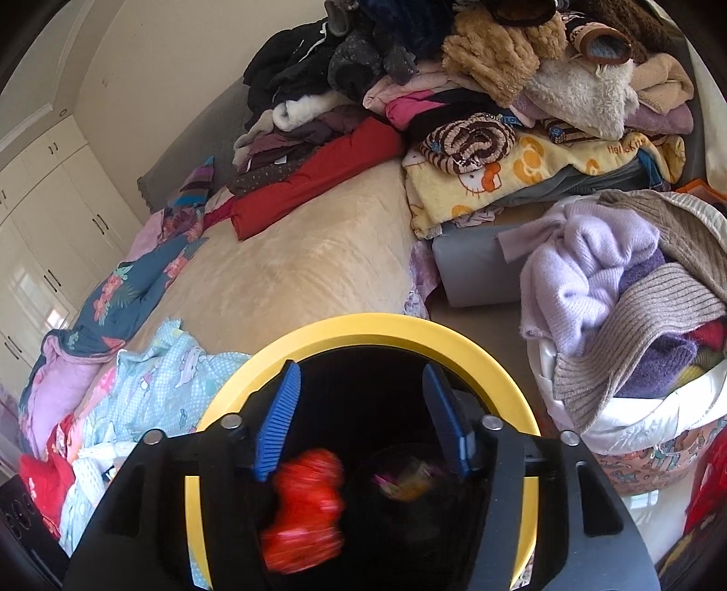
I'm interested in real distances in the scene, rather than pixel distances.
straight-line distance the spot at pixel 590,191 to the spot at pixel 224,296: 79.6 centimeters
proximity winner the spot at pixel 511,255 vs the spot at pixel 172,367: The spot at pixel 172,367
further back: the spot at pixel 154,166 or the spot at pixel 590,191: The spot at pixel 154,166
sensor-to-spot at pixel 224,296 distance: 50.2 centimeters
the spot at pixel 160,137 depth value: 145.7 centimeters
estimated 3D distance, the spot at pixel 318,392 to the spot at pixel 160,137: 235.3 centimeters
